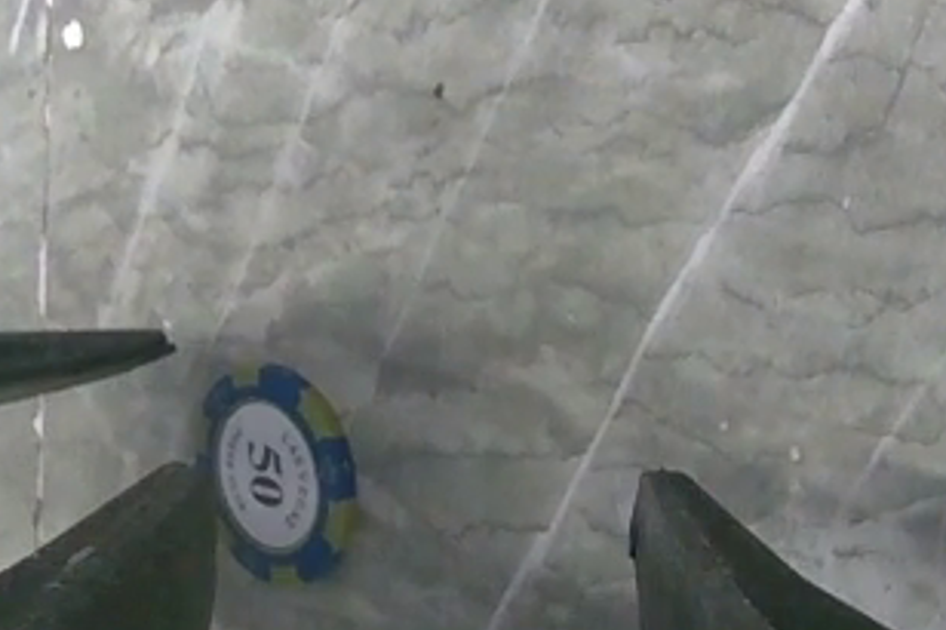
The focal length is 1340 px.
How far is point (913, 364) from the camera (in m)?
0.159
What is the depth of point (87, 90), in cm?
26.0
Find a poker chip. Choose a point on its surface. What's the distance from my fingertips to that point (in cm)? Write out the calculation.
Where the fingertips would meet: at (418, 493), depth ≈ 14.9 cm
Poker chip: at (277, 456), depth ≈ 23.7 cm
Ahead = object depth − fingertip depth = 23.7 − 14.9 = 8.8 cm
Right of the fingertips ≈ -2.8 cm
Down from the fingertips ≈ 0.5 cm
Straight-line distance = √(ahead² + right² + down²) = √(8.8² + (-2.8)² + 0.5²) = 9.2 cm
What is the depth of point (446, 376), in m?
0.208
